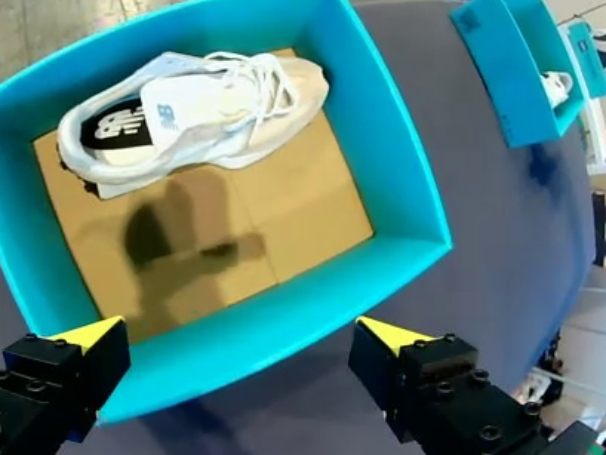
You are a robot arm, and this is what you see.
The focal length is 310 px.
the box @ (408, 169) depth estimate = 302 millimeters
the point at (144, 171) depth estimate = 239 millimeters
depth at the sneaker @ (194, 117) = 239 millimeters
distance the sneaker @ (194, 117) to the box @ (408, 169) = 209 millimeters
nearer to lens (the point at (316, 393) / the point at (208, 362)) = The point at (208, 362)
